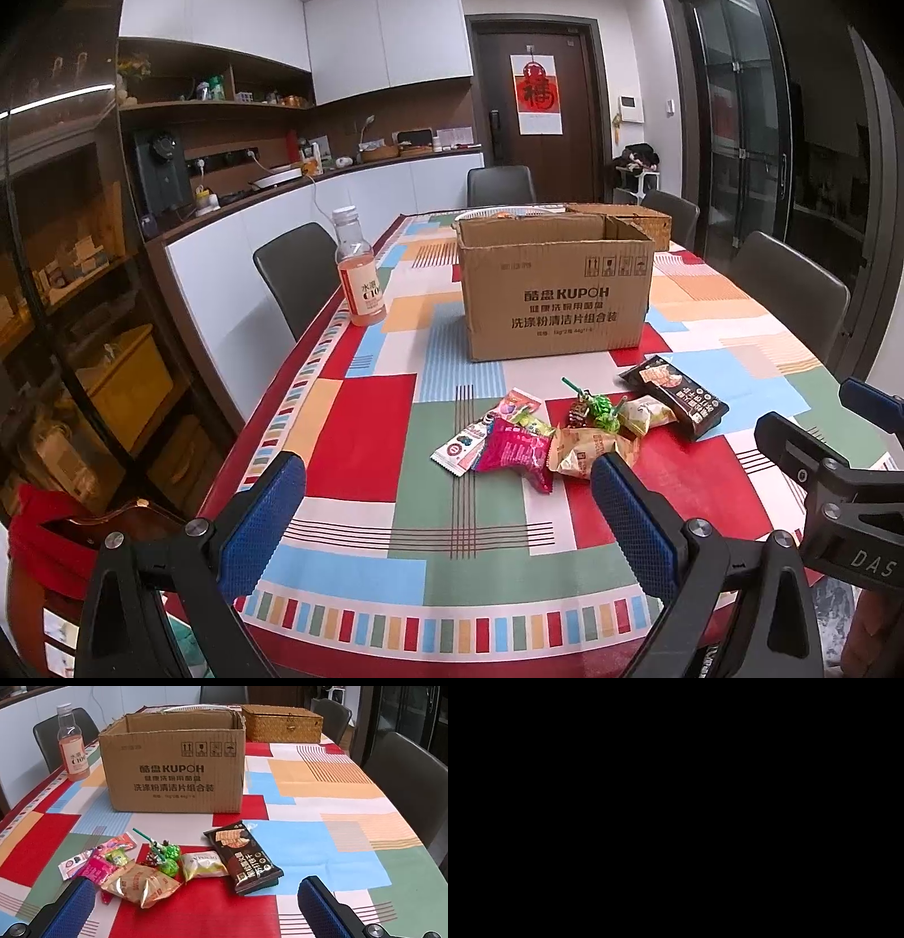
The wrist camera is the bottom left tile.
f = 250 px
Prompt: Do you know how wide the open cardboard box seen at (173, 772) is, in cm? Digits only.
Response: 22.7

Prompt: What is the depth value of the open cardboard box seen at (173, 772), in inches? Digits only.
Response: 15.1

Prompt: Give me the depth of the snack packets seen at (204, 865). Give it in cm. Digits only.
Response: 29.2

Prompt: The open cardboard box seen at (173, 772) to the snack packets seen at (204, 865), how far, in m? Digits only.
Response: 0.160

